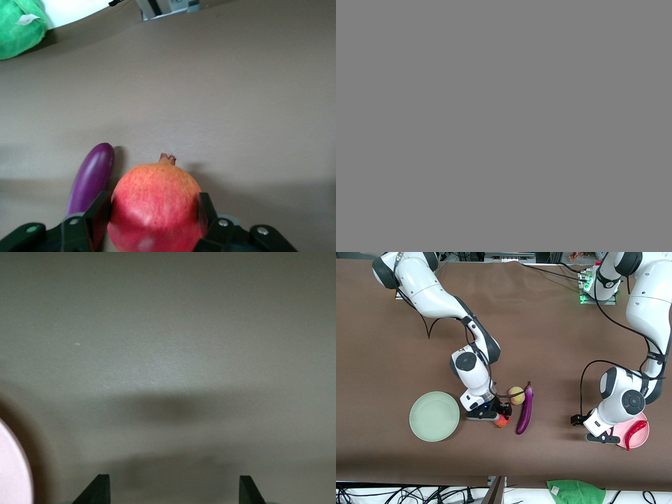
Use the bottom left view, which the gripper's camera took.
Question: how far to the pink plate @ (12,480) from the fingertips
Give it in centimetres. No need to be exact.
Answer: 14

